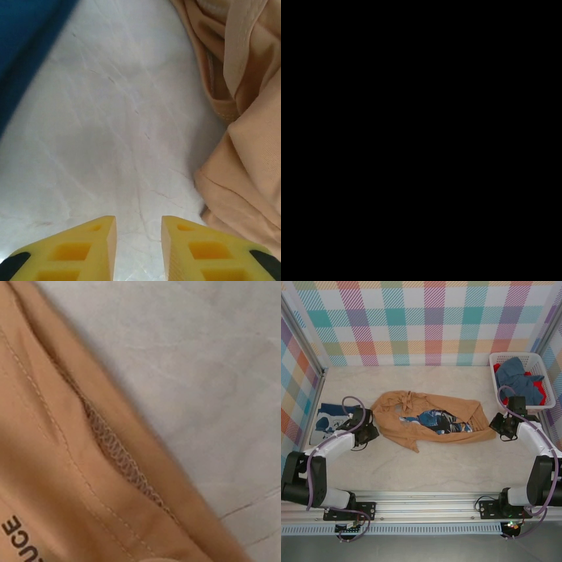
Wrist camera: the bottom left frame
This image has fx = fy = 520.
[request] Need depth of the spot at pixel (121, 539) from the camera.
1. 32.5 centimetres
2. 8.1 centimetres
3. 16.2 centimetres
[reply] 3
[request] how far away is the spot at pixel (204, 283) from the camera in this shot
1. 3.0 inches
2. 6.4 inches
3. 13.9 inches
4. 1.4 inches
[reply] 2
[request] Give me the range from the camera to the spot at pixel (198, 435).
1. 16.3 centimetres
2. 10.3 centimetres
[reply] 1
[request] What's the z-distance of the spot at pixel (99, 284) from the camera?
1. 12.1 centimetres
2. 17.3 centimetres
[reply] 2
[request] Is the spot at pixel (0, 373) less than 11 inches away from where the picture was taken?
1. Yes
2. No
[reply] 1
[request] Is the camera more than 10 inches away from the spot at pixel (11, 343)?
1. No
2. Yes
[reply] 1
